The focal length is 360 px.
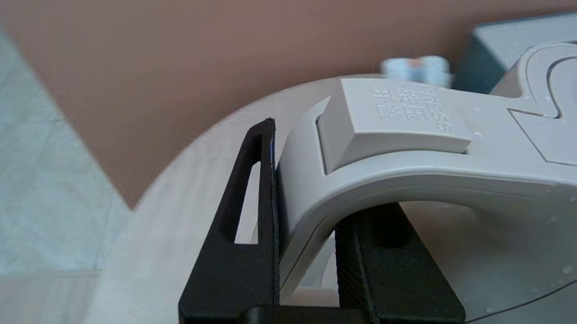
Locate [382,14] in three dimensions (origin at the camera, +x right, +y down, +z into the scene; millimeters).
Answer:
(110, -174, 429)

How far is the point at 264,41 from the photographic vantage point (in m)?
0.45

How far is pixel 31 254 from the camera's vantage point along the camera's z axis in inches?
42.61

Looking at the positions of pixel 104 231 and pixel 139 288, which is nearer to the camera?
pixel 139 288

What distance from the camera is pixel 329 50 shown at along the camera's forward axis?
468 mm

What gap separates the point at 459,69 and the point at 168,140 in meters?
0.44

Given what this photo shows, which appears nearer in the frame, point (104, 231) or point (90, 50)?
point (90, 50)

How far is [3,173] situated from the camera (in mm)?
1235

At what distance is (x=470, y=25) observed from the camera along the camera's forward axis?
45.0 cm

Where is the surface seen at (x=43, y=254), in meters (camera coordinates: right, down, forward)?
(-0.748, 0.284, 1.084)

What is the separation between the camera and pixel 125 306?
1.004ft

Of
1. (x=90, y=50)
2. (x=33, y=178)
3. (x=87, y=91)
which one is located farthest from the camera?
(x=33, y=178)

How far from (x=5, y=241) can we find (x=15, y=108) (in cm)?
59.3

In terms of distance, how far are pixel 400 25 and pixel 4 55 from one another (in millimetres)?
1849

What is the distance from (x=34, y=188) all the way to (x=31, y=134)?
9.98 inches

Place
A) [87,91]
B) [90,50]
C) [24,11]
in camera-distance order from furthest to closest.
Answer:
1. [87,91]
2. [90,50]
3. [24,11]

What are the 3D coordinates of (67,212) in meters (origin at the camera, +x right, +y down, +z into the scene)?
(-0.724, 0.167, 1.162)

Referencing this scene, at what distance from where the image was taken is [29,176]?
123.2 cm

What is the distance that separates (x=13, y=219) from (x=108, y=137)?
0.85 meters

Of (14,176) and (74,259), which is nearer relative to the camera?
(74,259)

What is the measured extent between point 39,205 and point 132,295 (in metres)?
1.10

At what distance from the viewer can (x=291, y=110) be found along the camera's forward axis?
44.6 cm

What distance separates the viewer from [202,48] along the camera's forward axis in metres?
0.45
